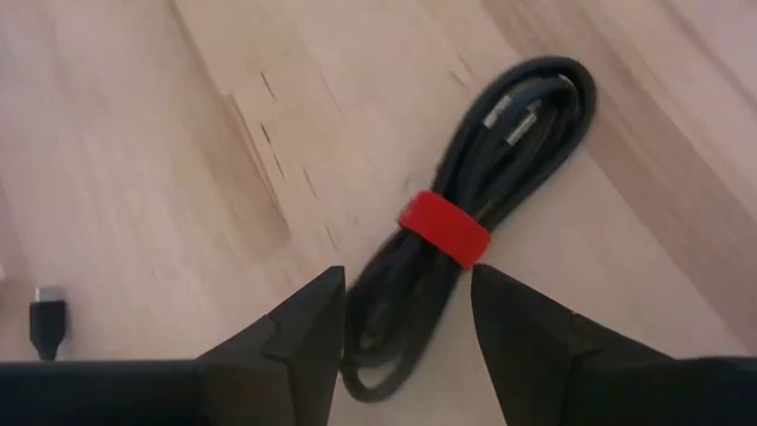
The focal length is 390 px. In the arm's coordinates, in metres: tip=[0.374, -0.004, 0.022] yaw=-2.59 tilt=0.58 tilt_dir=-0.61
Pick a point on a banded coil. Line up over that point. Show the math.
Banded coil: at (474, 256)
Spot straight below the gripper: (417, 280)
Gap right in the picture ≈ 0.017 m
Gap up in the picture ≈ 0.007 m
Picture right, in the arm's axes = (cos(yaw), sin(yaw)) = (cos(-2.59), sin(-2.59)) = (-0.852, -0.524)
Picture up, in the arm's axes = (-sin(yaw), cos(yaw)) = (0.524, -0.852)
Move = gap right × picture right + gap up × picture up = 0.017 × (-0.852, -0.524) + 0.007 × (0.524, -0.852) = (-0.011, -0.015) m
Target = tip + move = (0.374, -0.004) + (-0.011, -0.015) = (0.363, -0.019) m
Distance to move = √((-0.011)² + (-0.015)²) = 0.019 m
Lined up before moving (within 0.02 m)? 0.019 < 0.02, so yes
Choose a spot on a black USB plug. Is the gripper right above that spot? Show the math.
Black USB plug: at (49, 318)
Spot straight below the gripper: (417, 280)
Gap right in the picture ≈ -0.162 m
Gap up in the picture ≈ -0.018 m
Picture right, in the arm's axes = (cos(yaw), sin(yaw)) = (cos(-2.59), sin(-2.59)) = (-0.852, -0.524)
Picture up, in the arm's axes = (-sin(yaw), cos(yaw)) = (0.524, -0.852)
Move = gap right × picture right + gap up × picture up = -0.162 × (-0.852, -0.524) + (-0.018) × (0.524, -0.852) = (0.129, 0.100) m
Target = tip + move = (0.374, -0.004) + (0.129, 0.100) = (0.503, 0.096) m
Distance to move = √(0.129² + 0.100²) = 0.163 m
Lined up (within 0.02 m)? 0.163 ≥ 0.02, so no
